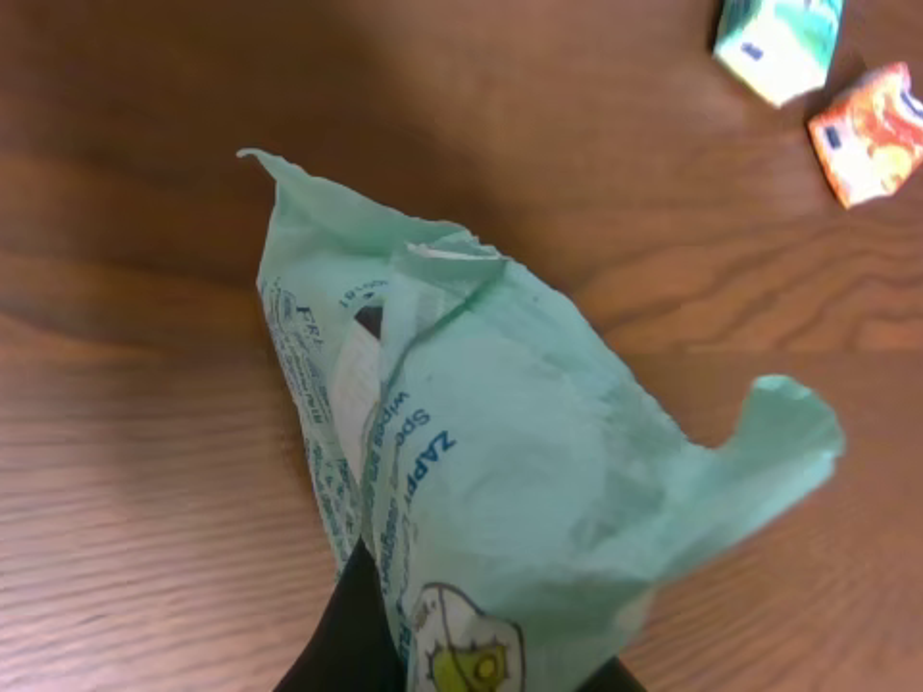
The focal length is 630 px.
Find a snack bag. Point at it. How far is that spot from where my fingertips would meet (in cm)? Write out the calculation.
Where the fingertips would meet: at (427, 572), depth ≈ 9.5 cm
Snack bag: at (872, 133), depth ≈ 33.4 cm
Ahead = object depth − fingertip depth = 33.4 − 9.5 = 23.9 cm
Right of the fingertips ≈ 24.0 cm
Down from the fingertips ≈ -14.8 cm
Distance = √(ahead² + right² + down²) = √(23.9² + 24.0² + (-14.8)²) = 37.0 cm
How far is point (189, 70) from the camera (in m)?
0.177
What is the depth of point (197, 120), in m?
0.177
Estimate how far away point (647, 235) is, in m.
0.268
